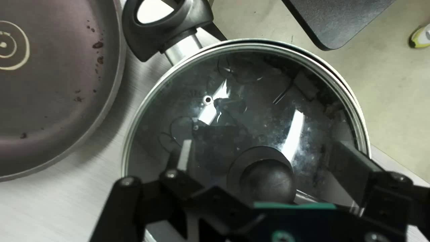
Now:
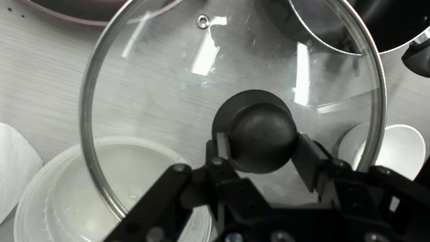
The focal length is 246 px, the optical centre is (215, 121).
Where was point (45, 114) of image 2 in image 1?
out of view
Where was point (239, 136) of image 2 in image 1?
moved
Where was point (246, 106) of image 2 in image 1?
moved
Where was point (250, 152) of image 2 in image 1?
moved
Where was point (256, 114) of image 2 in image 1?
moved
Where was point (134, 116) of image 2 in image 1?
out of view
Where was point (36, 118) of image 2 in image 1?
out of view
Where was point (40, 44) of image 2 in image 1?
out of view
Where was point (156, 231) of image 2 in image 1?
on the gripper
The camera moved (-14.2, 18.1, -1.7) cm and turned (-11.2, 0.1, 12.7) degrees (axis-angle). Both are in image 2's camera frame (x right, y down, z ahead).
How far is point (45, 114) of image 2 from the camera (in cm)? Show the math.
Match in image 1: out of view, so can't triangulate
Estimated depth ~ 35.9 cm
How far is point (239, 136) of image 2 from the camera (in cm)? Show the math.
Match in image 1: it moved, so can't triangulate
Estimated depth ~ 15.4 cm
